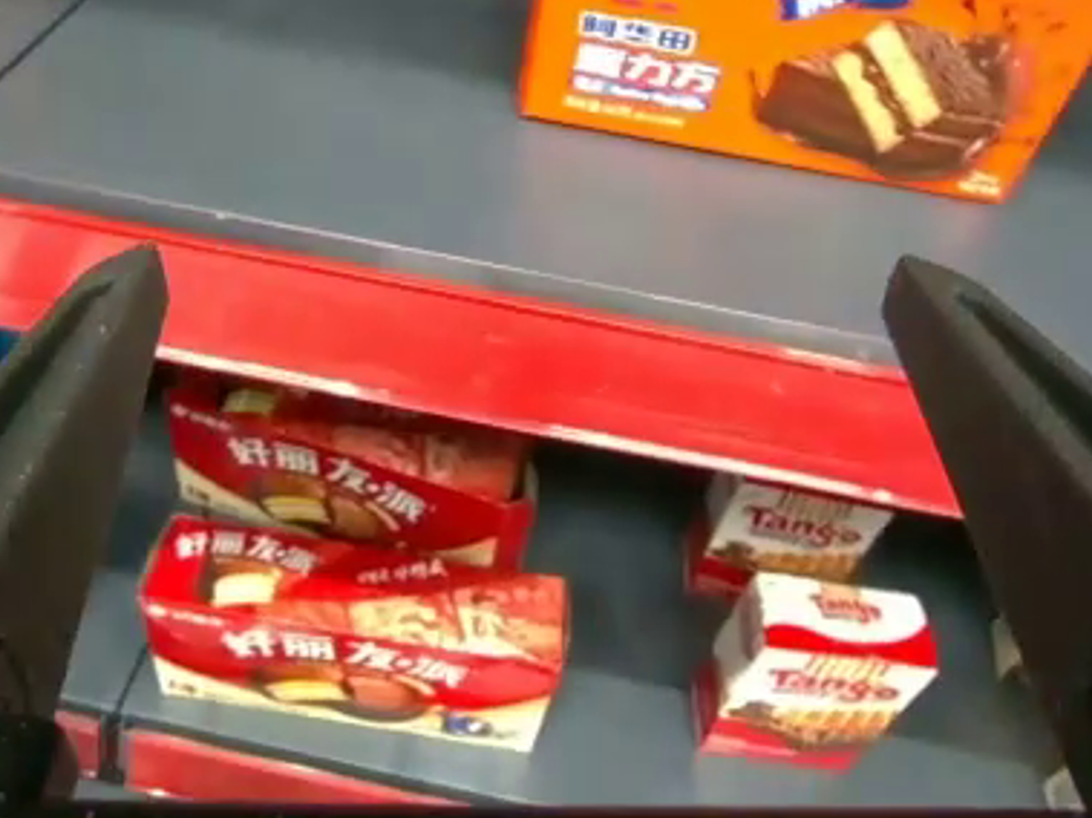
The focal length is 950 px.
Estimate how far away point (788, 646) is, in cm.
51.2
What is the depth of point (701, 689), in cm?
60.1
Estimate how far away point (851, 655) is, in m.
0.510
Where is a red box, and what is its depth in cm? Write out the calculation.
Position in the image: (306, 626)
Endpoints: (140, 599), (562, 666)
Span in the image = sqrt((562 - 140)**2 + (666 - 599)**2) = 427 px
Real span ~ 23.2 cm
Depth = focal length * real span / span in the image = 950 * 23.2 / 427 = 51.6 cm
